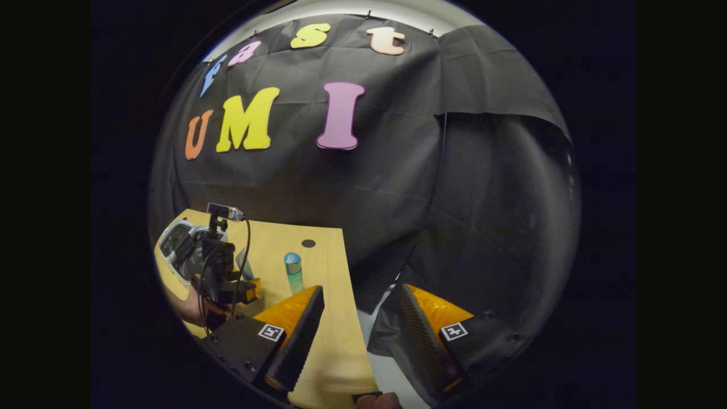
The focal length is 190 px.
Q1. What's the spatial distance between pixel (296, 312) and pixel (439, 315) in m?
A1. 0.087

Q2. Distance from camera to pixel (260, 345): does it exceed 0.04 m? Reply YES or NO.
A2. YES

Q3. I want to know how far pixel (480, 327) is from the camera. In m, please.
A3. 0.065

